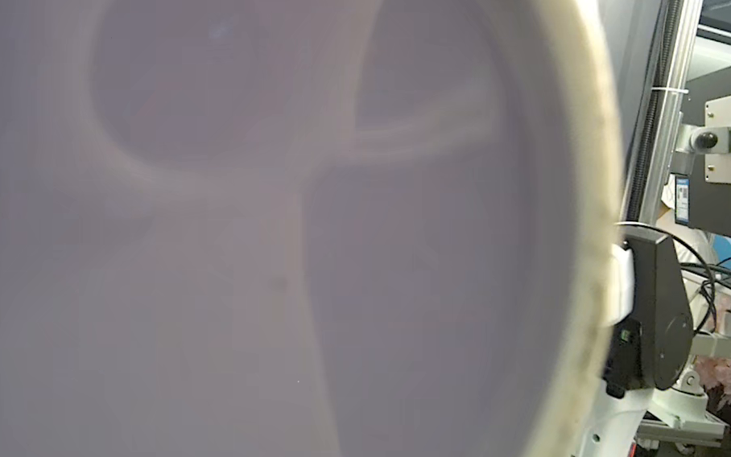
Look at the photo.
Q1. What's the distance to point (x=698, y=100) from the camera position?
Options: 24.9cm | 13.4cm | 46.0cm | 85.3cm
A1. 85.3cm

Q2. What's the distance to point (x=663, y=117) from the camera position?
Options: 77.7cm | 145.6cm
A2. 77.7cm

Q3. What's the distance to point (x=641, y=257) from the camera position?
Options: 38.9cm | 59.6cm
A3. 38.9cm

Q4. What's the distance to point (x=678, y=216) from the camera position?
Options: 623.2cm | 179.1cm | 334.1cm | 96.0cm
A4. 96.0cm

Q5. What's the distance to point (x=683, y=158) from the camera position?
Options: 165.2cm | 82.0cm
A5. 82.0cm

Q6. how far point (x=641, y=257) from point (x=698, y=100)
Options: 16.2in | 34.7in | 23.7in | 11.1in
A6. 23.7in

